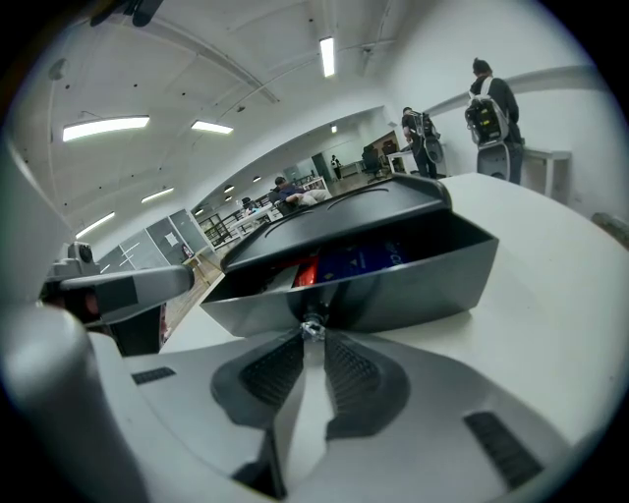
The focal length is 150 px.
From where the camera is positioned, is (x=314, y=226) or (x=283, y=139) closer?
(x=314, y=226)

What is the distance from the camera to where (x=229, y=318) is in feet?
0.458

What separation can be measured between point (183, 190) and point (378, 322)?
633.4 cm

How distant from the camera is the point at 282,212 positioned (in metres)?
2.266

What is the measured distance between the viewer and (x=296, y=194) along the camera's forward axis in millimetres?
2729

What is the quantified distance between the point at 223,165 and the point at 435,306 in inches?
206.87

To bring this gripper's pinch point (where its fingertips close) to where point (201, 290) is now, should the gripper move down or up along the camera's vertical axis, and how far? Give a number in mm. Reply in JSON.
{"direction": "down", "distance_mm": 697}

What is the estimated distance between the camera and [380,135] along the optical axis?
3472 millimetres

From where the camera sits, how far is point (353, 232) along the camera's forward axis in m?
0.110

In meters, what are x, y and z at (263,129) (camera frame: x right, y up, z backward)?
(-1.398, 3.346, -3.142)

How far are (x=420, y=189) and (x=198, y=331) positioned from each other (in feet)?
1.223

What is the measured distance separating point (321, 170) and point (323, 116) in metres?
1.823

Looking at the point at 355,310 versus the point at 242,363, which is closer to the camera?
the point at 242,363

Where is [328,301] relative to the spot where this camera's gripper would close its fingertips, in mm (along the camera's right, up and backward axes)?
(16, 19, 1)

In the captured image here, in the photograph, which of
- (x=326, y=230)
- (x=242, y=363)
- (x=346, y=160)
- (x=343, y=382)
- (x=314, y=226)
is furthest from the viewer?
(x=346, y=160)

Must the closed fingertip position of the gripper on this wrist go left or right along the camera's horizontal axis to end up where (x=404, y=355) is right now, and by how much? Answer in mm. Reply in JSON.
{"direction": "right", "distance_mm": 48}

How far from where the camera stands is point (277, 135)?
3276 mm

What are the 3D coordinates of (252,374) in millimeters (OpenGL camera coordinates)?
(-28, -54, -52)

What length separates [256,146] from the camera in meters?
3.411

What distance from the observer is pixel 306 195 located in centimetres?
272.9

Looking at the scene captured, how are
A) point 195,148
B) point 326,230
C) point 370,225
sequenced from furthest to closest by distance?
point 195,148 → point 326,230 → point 370,225

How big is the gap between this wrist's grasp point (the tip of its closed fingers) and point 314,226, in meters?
0.093

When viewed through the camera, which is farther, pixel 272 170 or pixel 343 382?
pixel 272 170

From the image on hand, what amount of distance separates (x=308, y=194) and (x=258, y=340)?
116.31 inches

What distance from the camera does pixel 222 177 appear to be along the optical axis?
3813mm

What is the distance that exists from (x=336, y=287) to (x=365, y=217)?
6.1 cm

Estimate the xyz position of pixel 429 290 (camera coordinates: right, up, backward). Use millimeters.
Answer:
(78, -25, -86)
